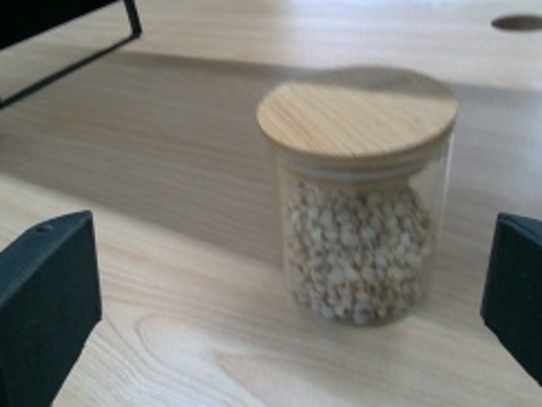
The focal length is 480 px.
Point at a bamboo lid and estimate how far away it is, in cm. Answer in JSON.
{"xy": [352, 116], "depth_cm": 16.0}
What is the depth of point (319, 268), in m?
0.18
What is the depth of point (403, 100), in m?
0.16
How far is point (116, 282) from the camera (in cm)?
23.3
